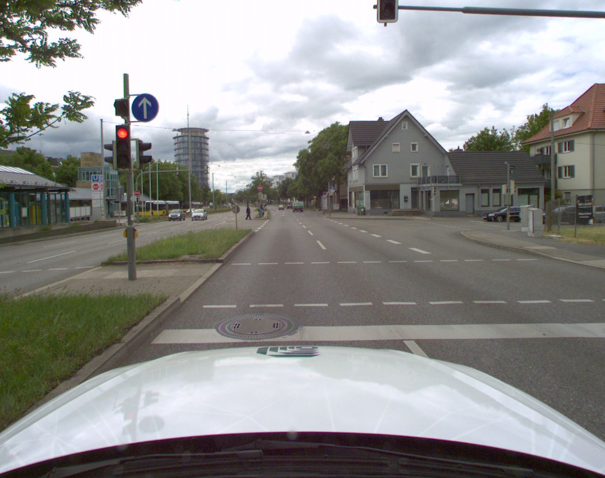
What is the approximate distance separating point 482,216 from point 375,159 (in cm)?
1278

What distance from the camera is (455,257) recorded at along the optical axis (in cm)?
1087

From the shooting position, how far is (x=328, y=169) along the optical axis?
57974 millimetres

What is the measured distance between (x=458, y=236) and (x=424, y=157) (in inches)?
1124

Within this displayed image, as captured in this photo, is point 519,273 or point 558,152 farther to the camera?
point 558,152

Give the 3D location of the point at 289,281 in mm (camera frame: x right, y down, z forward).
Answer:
(-276, 811, 7521)

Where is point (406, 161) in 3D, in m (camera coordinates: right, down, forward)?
(12.07, -9.02, 43.73)

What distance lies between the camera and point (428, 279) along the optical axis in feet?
25.5

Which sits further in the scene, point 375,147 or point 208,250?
point 375,147

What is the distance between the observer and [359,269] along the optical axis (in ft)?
29.3

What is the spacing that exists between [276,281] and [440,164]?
134 feet

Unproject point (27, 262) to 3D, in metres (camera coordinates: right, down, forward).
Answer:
(-8.60, 0.72, 11.38)

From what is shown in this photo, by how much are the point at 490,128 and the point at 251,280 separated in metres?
52.4

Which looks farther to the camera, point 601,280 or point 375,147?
point 375,147

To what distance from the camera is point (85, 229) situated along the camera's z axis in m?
27.6

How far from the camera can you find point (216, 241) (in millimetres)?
12759

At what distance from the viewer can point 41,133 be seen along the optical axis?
339 centimetres

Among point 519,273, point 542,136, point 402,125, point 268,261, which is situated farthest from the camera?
point 542,136

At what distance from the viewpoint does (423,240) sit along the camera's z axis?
16.0 metres

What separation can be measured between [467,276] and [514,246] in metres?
5.63

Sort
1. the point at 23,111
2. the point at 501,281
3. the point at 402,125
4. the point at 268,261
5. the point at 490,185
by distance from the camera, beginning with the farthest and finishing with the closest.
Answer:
the point at 402,125 → the point at 490,185 → the point at 268,261 → the point at 501,281 → the point at 23,111

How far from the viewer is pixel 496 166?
4188 cm

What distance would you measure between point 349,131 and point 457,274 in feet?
142
